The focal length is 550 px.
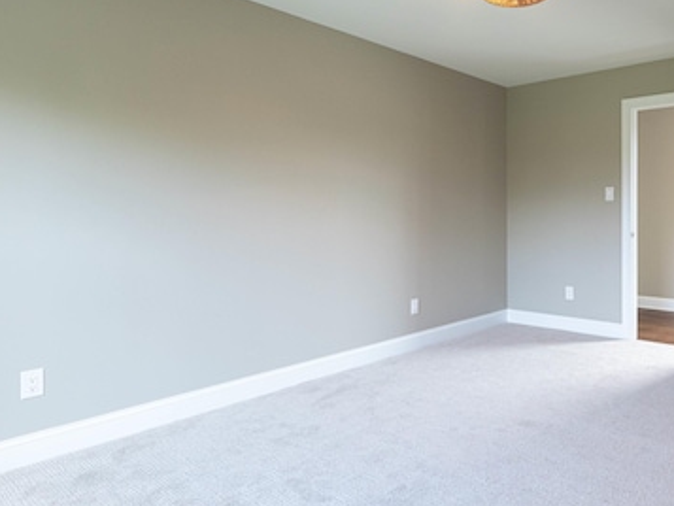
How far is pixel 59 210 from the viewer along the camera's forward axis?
261 centimetres

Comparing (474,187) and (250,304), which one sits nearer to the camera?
(250,304)

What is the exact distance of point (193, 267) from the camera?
3.06 m

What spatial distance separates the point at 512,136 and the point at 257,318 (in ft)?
10.4

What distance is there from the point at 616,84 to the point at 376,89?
85.0 inches

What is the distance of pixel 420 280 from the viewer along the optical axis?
4.37 meters

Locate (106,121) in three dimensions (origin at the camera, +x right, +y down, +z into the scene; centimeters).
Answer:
(-108, -63, 270)

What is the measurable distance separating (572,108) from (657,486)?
3.49 metres

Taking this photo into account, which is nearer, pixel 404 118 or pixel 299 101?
pixel 299 101

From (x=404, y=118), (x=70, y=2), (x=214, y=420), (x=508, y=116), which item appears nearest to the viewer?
(x=70, y=2)

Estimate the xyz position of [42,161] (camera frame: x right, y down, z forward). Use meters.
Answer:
(-1.28, -0.41, 2.54)

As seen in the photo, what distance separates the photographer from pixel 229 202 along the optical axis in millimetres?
3184

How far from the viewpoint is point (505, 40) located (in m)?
3.70

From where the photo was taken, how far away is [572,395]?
3.19m

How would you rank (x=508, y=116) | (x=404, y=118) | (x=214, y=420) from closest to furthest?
(x=214, y=420) → (x=404, y=118) → (x=508, y=116)

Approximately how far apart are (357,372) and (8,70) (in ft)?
8.46

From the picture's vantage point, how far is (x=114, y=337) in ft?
9.21

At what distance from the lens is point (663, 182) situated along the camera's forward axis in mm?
5758

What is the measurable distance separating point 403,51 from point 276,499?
320 cm

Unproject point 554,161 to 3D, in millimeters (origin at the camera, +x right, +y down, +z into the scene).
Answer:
(2021, -852, 4821)

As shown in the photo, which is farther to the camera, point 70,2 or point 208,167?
point 208,167

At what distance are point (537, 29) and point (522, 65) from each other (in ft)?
3.01

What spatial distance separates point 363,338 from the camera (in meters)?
3.98
